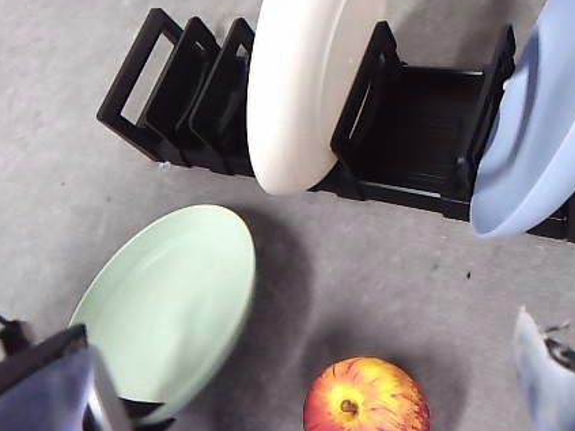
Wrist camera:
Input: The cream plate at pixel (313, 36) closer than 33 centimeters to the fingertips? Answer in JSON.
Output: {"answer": true}
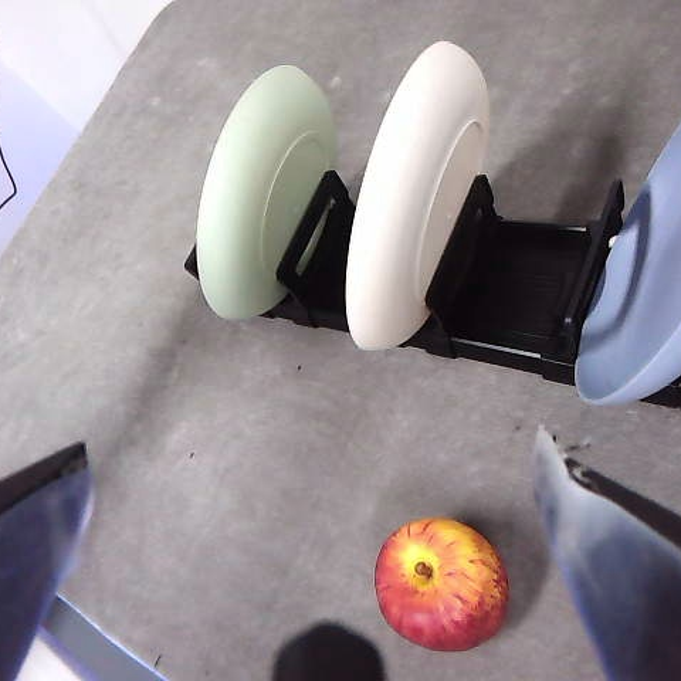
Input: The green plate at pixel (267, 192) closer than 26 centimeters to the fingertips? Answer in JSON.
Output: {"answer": false}
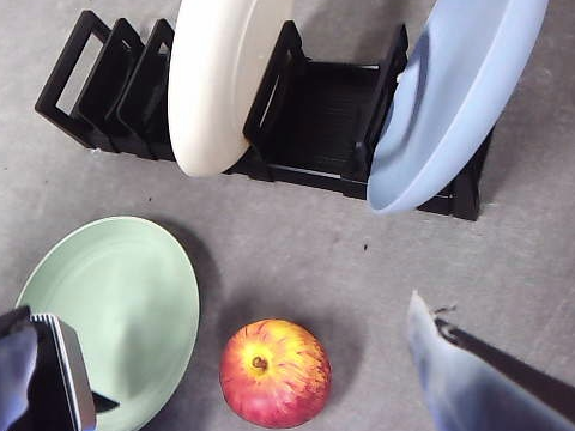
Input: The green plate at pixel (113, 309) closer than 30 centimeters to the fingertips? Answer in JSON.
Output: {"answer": false}
